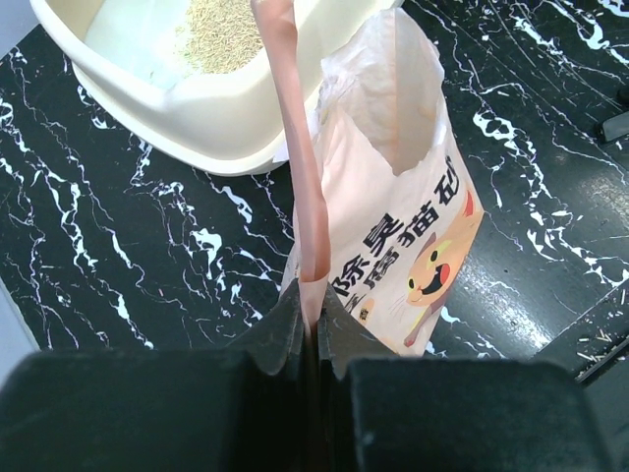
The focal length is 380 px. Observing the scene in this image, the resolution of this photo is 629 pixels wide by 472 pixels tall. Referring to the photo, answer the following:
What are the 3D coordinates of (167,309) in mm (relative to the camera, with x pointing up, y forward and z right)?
(-76, 417, -162)

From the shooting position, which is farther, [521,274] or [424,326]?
[521,274]

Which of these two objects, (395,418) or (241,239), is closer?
(395,418)

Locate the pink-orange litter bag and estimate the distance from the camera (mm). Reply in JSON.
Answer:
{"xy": [403, 237], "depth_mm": 208}

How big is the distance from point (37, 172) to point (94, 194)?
0.095 metres

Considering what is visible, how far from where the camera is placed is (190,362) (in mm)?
34

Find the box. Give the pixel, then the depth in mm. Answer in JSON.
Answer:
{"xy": [217, 118], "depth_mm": 287}

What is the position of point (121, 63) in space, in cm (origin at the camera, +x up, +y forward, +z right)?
(20.3, 43.7, -22.4)

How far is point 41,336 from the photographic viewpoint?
0.444 meters

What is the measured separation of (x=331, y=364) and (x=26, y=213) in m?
0.550

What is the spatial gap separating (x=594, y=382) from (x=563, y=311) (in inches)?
2.45

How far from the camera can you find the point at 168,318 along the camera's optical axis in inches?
16.35

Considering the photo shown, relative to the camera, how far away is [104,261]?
17.43 inches

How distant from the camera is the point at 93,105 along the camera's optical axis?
48.1cm

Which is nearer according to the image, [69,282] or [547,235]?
[547,235]

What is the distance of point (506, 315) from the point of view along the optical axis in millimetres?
349

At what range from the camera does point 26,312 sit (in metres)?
0.454

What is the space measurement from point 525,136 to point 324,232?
13.45 inches

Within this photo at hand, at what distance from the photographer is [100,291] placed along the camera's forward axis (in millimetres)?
438
